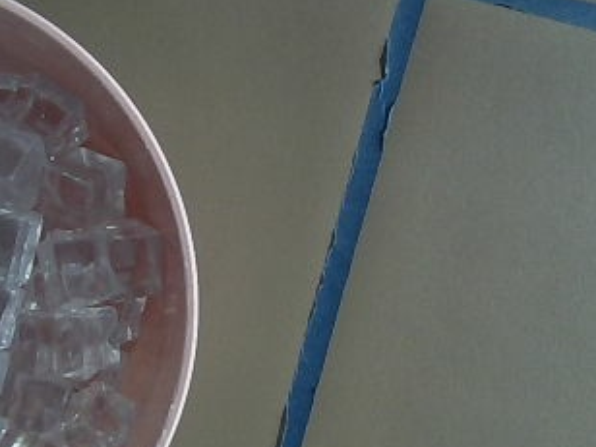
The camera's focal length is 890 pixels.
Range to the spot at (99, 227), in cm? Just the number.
30.6
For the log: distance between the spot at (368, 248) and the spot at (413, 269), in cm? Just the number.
1.9
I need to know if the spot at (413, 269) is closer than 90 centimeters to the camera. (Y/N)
Y.
